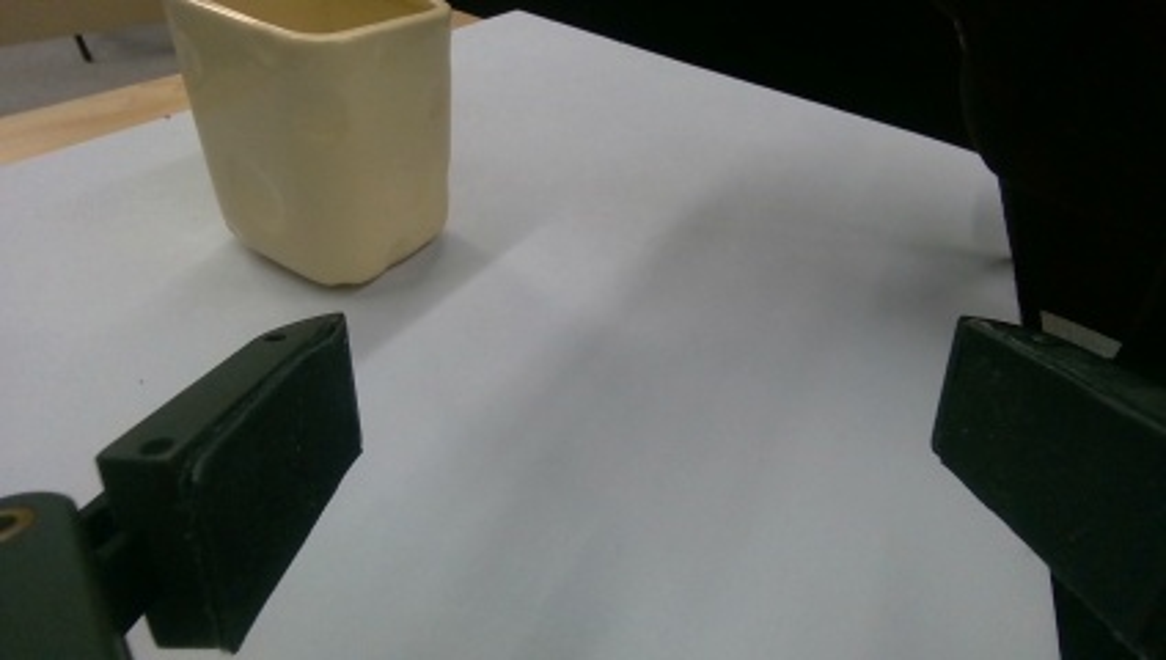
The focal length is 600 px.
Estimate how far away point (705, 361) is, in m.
0.27
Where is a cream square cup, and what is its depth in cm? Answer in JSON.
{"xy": [314, 75], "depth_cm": 20.2}
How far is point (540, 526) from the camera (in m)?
0.20
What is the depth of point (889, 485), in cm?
23.6
